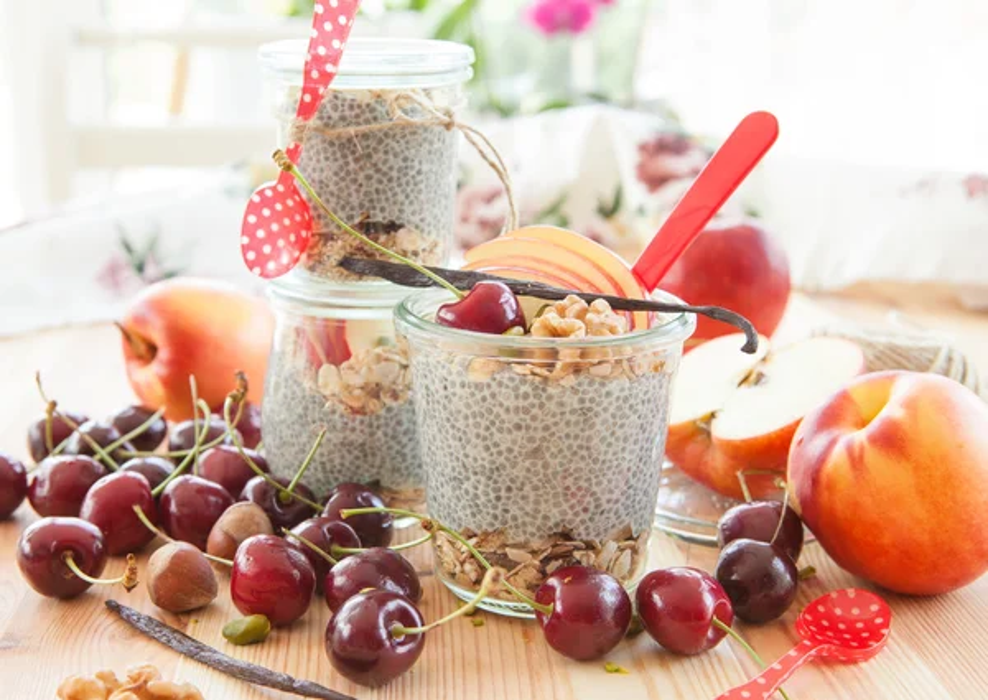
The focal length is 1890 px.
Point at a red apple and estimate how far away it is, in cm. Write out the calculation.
Pixel: (750, 406)
Edge pixels: (671, 460), (848, 341)
Apparent size = sqrt((848 - 671)^2 + (460 - 341)^2) = 213 px
True size ≈ 7.1 cm
Distance = focal length * true size / apparent size = 1890 * 7.1 / 213 = 63.0 cm
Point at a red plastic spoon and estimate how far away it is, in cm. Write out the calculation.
Pixel: (707, 195)
Edge pixels: (641, 282), (771, 114)
Apparent size = sqrt((771 - 641)^2 + (282 - 114)^2) = 212 px
True size ≈ 6.4 cm
Distance = focal length * true size / apparent size = 1890 * 6.4 / 212 = 57.1 cm
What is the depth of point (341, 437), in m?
0.61
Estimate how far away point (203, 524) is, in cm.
58.4
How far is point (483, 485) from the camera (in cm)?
54.0
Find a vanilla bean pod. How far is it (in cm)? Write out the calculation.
Pixel: (544, 294)
Edge pixels: (340, 264), (754, 330)
Apparent size = sqrt((754 - 340)^2 + (330 - 264)^2) = 419 px
True size ≈ 12.6 cm
Distance = focal length * true size / apparent size = 1890 * 12.6 / 419 = 56.8 cm
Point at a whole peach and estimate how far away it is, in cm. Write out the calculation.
Pixel: (195, 343)
Edge pixels: (125, 359), (272, 323)
Apparent size = sqrt((272 - 125)^2 + (359 - 323)^2) = 151 px
True size ≈ 5.7 cm
Distance = focal length * true size / apparent size = 1890 * 5.7 / 151 = 71.3 cm
